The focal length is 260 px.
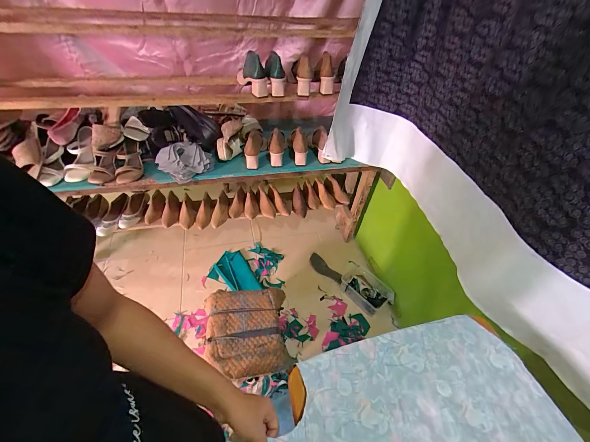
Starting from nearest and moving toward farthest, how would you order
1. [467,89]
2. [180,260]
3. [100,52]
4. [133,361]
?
[133,361], [467,89], [100,52], [180,260]

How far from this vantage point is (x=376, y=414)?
18.06 inches

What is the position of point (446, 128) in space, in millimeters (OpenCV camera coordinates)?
(514, -315, 898)

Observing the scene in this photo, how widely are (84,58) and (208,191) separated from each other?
0.73 metres

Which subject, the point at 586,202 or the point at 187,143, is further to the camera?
the point at 187,143

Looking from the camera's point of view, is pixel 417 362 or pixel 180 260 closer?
pixel 417 362

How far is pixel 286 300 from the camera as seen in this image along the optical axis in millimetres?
1377

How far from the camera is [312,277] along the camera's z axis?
4.870 ft

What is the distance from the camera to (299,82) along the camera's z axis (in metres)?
1.04

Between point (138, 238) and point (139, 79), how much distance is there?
35.31 inches

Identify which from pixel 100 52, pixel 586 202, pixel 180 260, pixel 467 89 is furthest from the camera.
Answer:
pixel 180 260

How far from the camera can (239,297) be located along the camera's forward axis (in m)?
1.07

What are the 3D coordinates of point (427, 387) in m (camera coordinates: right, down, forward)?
(0.249, 0.313, 0.498)

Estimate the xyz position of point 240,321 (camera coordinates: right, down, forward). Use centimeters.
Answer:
(-20.7, 38.5, 101.1)

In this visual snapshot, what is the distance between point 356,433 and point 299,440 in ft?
0.32

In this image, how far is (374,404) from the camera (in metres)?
0.47

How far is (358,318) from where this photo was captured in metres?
1.32

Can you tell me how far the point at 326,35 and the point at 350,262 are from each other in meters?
1.13

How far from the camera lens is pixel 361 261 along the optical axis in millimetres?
1589

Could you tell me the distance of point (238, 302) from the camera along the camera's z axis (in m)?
1.06

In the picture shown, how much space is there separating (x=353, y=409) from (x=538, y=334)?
20.29 inches

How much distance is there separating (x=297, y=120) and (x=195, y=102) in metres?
0.80
